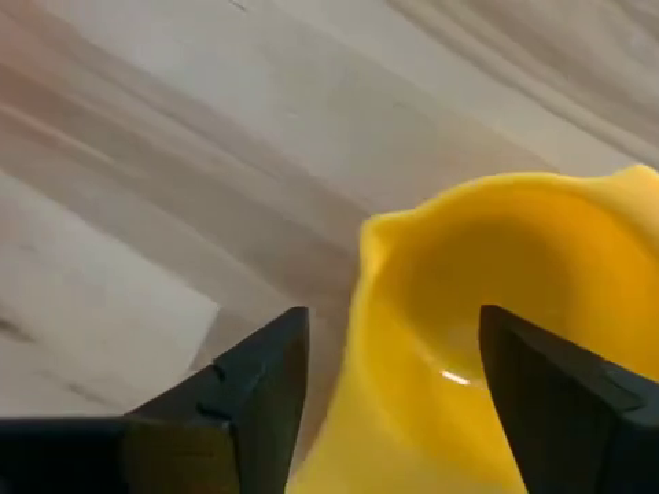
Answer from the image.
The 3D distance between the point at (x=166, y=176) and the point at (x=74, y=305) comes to 6 centimetres.
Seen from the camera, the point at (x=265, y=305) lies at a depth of 15 centimetres.
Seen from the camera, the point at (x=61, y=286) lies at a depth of 16 centimetres.
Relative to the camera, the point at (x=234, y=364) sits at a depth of 7 centimetres.
